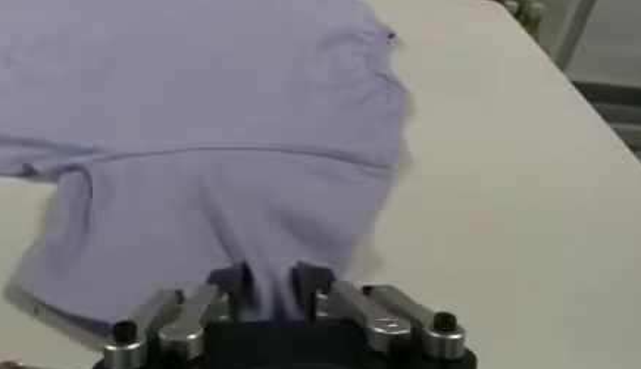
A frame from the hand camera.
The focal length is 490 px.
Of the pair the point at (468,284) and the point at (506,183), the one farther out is the point at (506,183).
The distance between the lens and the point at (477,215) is 0.283 m.
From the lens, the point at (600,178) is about 0.325 m away.
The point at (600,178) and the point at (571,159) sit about 0.022 m from each other.
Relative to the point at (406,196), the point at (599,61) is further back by 1.924 m.
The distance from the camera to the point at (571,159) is 0.339 m.
